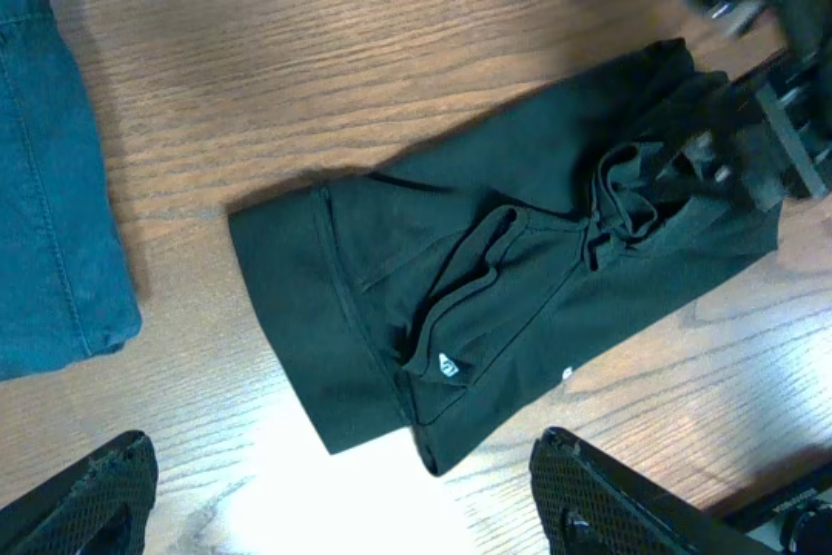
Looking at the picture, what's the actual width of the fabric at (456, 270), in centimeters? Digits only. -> 20.7
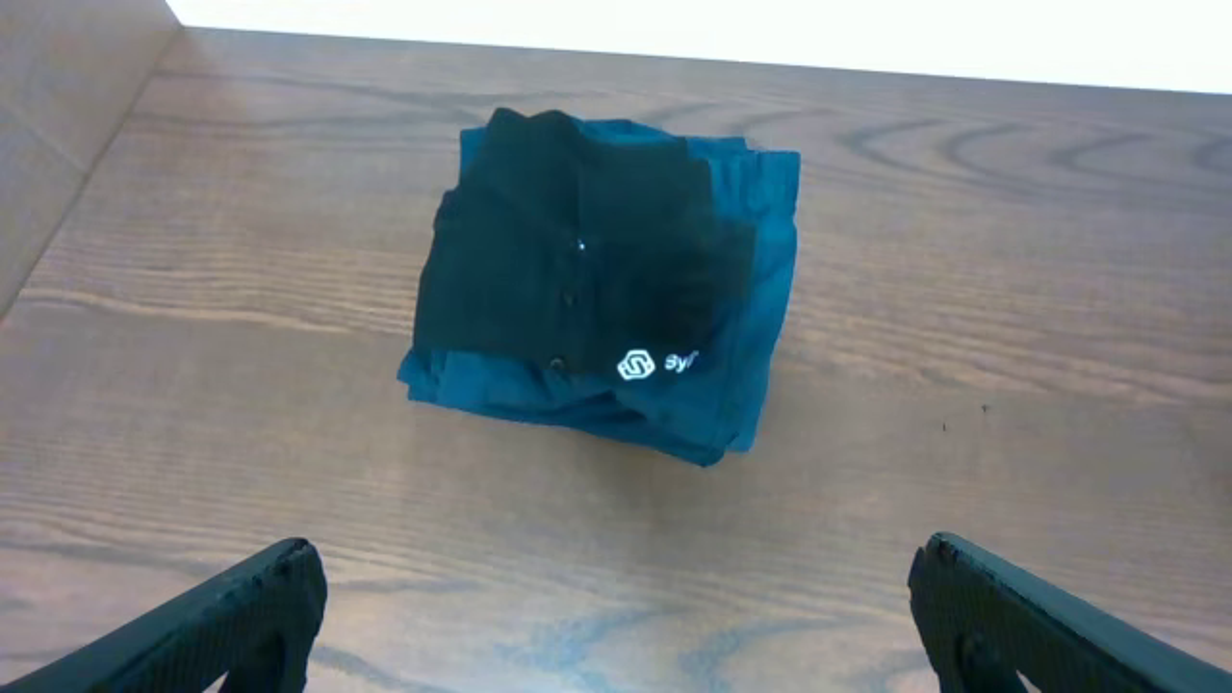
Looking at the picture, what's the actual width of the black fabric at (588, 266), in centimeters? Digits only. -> 22.0
